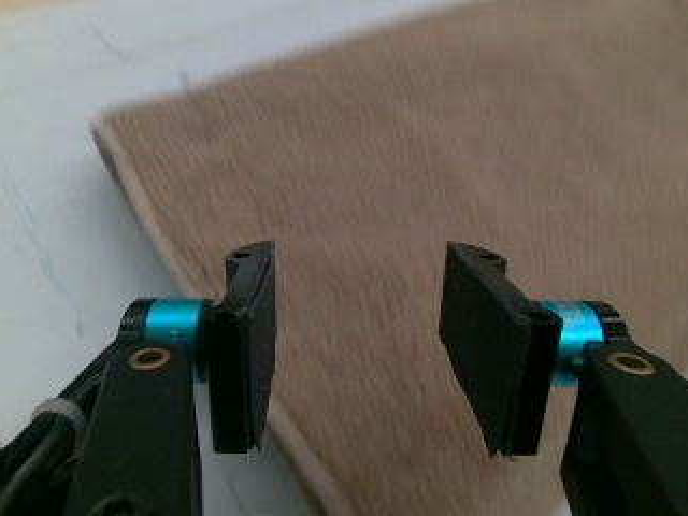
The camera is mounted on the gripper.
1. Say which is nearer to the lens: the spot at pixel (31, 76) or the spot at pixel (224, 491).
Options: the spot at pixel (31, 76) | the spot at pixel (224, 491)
the spot at pixel (224, 491)
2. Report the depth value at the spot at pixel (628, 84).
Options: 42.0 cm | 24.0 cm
24.0 cm
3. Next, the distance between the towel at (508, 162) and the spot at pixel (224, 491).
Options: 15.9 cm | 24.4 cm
15.9 cm
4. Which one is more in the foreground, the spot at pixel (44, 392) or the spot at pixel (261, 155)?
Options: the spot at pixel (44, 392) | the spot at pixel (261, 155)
the spot at pixel (44, 392)
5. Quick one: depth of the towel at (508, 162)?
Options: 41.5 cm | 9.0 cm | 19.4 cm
19.4 cm
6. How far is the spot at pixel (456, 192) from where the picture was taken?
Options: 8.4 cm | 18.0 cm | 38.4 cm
18.0 cm
